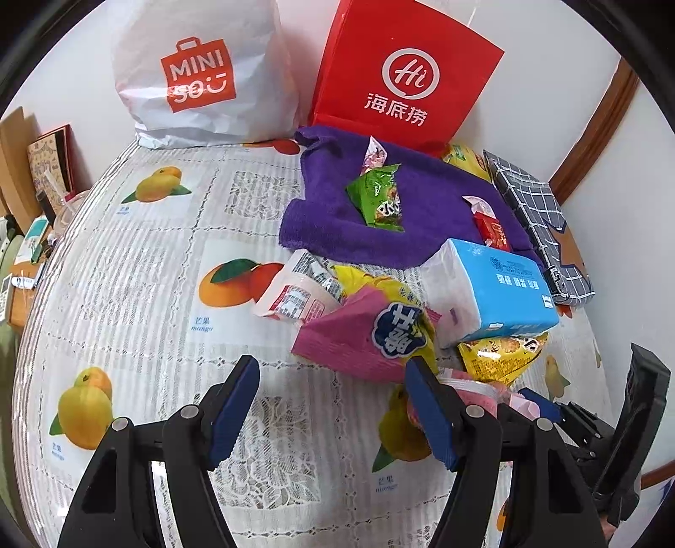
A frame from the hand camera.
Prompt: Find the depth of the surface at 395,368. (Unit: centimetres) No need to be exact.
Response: 15

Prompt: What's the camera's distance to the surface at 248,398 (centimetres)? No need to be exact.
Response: 10

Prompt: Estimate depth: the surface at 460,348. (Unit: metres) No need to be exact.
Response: 0.20

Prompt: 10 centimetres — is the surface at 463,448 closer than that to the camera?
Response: yes

